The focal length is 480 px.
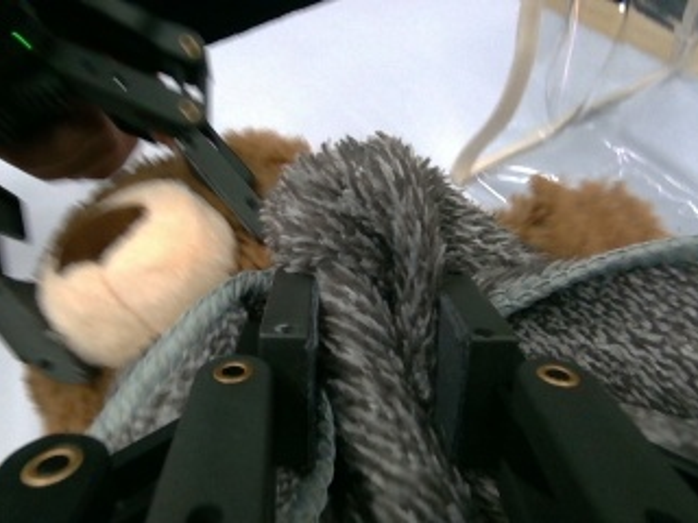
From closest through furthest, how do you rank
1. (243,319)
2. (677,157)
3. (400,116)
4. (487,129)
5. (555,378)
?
(555,378), (243,319), (487,129), (677,157), (400,116)

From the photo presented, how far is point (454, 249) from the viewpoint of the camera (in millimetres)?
103

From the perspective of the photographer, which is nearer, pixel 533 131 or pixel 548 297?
pixel 548 297

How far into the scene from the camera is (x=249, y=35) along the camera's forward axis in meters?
0.461

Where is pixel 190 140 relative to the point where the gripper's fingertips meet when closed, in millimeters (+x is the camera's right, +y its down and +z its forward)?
(-53, -45, 37)

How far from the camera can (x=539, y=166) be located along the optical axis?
1.006 ft

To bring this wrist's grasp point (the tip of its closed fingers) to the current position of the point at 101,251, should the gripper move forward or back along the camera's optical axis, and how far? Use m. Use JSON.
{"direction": "forward", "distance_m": 0.020}

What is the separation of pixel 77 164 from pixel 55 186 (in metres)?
0.186

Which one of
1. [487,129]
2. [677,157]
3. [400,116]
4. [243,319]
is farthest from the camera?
[400,116]

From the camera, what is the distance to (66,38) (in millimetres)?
145

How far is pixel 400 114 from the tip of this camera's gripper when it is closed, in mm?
273

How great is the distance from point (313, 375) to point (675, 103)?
1.213 feet

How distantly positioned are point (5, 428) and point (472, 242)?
0.245 m

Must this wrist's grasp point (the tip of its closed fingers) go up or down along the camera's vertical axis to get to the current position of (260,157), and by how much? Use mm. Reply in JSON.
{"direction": "up", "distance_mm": 48}

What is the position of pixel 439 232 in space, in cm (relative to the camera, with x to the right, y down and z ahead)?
(1.8, -0.6, 9.5)

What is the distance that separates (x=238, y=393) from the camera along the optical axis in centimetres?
6.2

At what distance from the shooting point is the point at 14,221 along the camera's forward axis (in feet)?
0.533

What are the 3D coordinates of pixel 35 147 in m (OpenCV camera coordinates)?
(-0.118, -0.043, 0.170)

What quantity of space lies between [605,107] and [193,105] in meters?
0.301

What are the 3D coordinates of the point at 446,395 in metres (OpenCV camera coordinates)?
(0.016, 0.022, 0.080)

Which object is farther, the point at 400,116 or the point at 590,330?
the point at 400,116

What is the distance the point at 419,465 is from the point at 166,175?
0.405 feet

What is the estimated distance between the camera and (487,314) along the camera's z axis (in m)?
0.079

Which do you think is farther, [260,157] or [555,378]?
[260,157]

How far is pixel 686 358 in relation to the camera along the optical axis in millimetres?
95

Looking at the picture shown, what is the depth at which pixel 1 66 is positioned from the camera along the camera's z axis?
135 mm

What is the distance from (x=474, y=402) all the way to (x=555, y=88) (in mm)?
349
